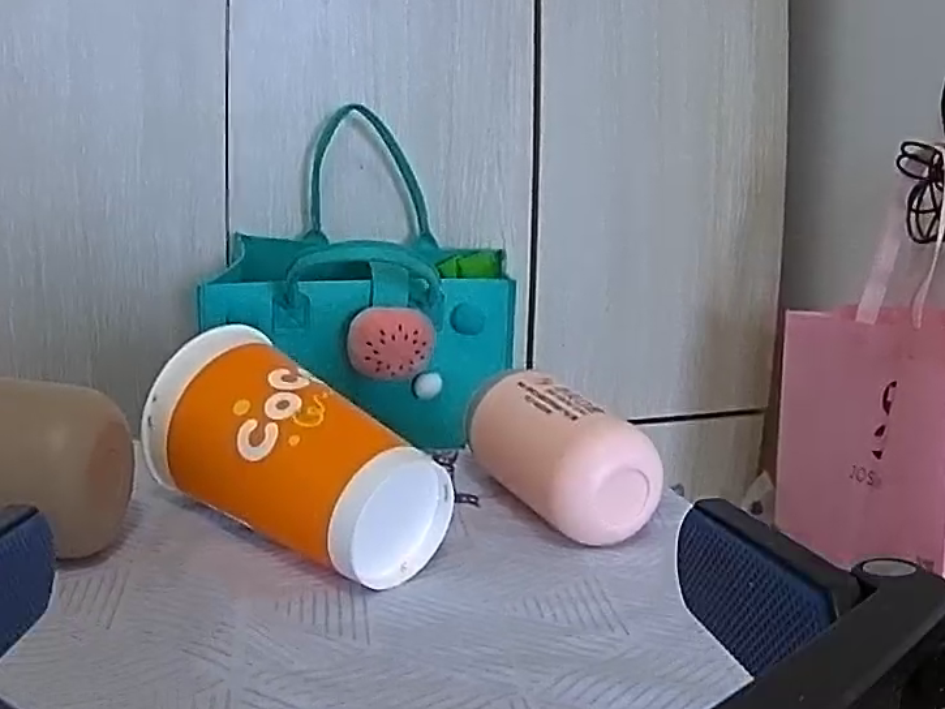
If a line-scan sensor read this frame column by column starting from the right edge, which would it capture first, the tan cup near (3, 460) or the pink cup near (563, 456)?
the pink cup

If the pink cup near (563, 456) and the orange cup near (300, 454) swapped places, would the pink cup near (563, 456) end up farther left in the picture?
yes

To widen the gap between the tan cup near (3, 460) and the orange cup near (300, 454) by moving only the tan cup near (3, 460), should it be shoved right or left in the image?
left

